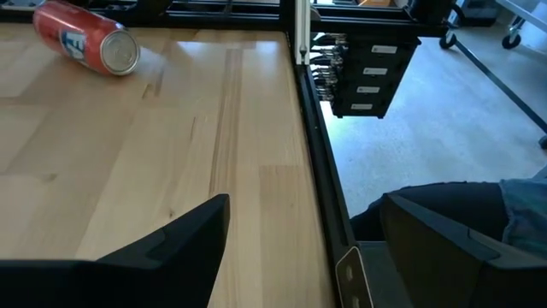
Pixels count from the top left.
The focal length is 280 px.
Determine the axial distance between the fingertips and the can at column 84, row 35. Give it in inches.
Approx. 10.0 in

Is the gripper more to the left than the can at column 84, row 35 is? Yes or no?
No

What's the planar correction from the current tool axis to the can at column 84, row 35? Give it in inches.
9.3 in to the left, 3.1 in up

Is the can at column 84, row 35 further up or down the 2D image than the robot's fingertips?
Up

